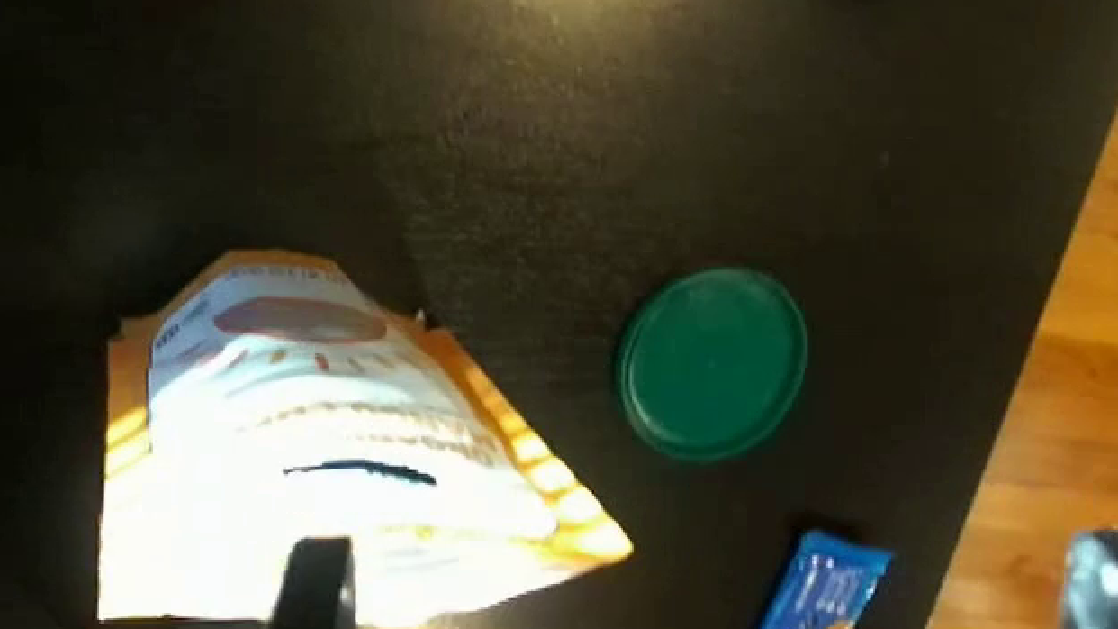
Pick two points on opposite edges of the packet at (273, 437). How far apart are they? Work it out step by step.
True span ≈ 13.7 cm
Edges: (106, 433), (547, 444)
Span in the image = √((547 − 106)² + (444 − 433)²) = 441 px
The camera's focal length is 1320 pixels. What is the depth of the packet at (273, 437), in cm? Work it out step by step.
Distance = focal length × true span ÷ span in the image = 1320 × 13.7 ÷ 441 = 41.0 cm
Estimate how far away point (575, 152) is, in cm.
52.1
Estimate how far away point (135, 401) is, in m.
0.41
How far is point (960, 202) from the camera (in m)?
0.58
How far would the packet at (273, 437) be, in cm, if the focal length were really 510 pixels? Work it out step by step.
Distance = focal length × true span ÷ span in the image = 510 × 13.7 ÷ 441 = 15.8 cm
